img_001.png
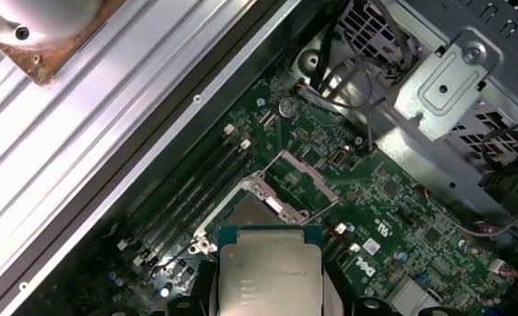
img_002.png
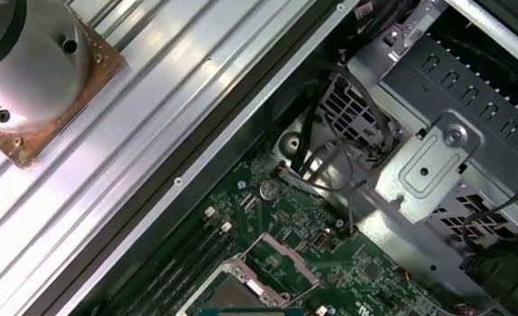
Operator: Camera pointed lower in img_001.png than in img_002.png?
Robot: yes
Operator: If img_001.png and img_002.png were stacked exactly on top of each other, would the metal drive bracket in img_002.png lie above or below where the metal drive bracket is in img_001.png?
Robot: below
